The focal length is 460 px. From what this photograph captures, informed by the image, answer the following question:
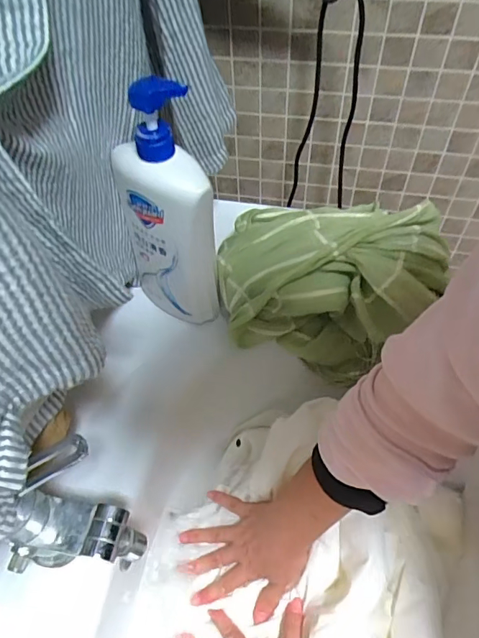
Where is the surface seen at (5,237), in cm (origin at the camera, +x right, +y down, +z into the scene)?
(-11.0, -3.8, 21.8)

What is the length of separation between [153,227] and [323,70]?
1.231 ft

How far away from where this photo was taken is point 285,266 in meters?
0.511

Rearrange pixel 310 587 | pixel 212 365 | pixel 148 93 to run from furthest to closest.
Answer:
pixel 212 365
pixel 310 587
pixel 148 93

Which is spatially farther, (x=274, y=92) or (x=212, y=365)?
(x=274, y=92)

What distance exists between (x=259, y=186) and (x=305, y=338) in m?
0.393

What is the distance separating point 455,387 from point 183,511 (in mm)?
409

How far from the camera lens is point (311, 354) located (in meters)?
0.539

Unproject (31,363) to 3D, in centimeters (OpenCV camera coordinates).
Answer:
(-12.4, 2.7, 27.6)

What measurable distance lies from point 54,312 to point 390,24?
58.2 cm

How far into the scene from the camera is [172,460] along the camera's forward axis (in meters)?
0.596

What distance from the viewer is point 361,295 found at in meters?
0.499

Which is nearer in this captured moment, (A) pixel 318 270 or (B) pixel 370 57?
(A) pixel 318 270

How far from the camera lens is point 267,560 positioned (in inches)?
18.76

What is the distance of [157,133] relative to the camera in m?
0.417

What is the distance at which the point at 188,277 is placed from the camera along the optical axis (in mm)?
526

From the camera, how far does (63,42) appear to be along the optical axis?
374 mm

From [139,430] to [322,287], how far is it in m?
0.283

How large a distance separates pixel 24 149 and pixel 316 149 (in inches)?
20.89

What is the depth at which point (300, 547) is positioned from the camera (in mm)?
445

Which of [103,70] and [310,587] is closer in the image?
[103,70]

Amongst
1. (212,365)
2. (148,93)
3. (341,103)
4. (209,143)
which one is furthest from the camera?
(341,103)

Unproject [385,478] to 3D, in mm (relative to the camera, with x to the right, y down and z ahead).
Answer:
(106, 116, 336)
